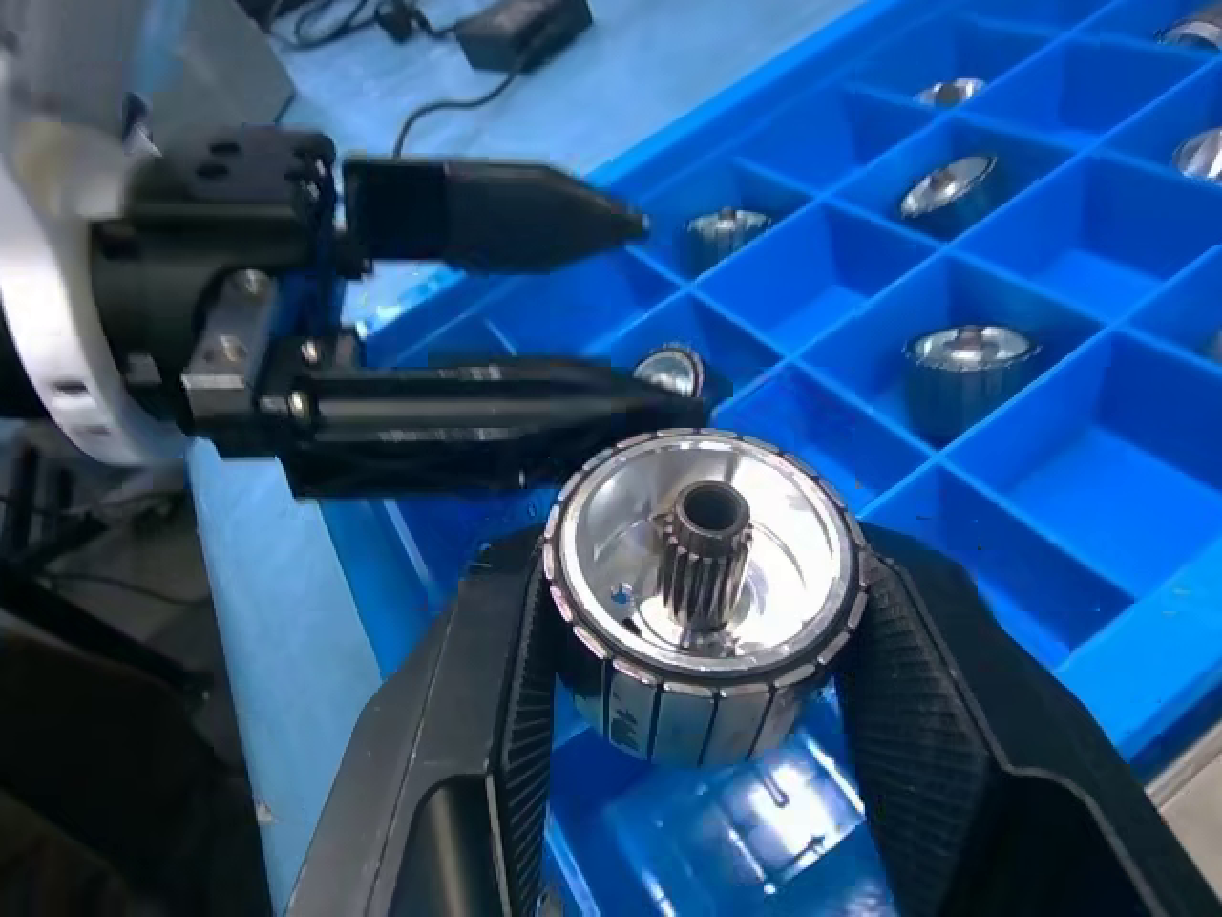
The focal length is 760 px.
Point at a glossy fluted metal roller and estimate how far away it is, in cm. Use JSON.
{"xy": [701, 554], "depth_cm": 7.8}
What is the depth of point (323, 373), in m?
0.126
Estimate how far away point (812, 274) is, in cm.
24.1
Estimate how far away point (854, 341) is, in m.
0.201
